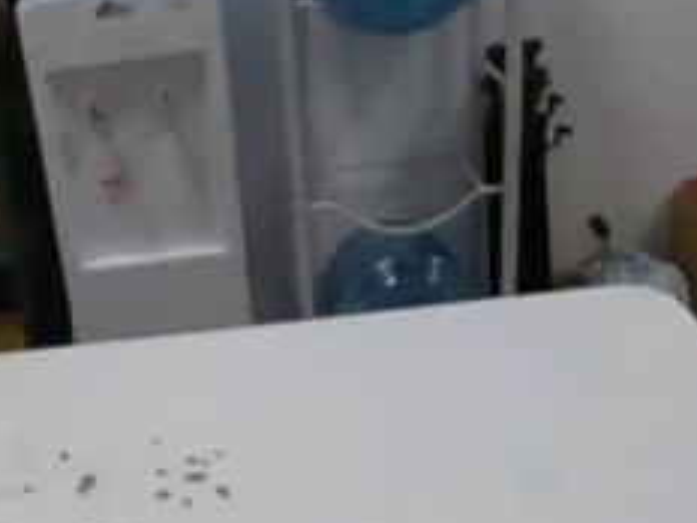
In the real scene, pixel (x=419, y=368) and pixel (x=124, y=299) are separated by 111.5 centimetres, point to point.
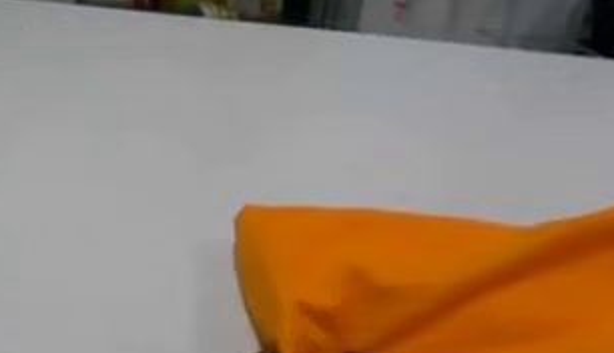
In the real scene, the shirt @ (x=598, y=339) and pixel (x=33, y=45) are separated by 39.6 centimetres, point to point.
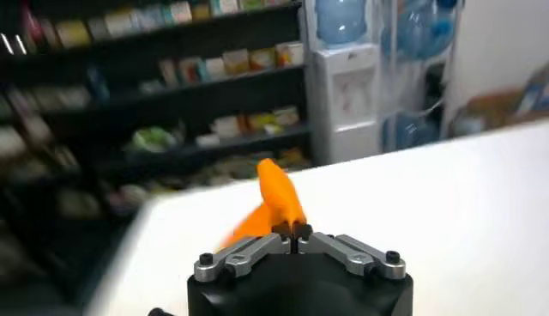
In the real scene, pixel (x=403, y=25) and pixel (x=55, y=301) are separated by 229.5 centimetres, point to point.
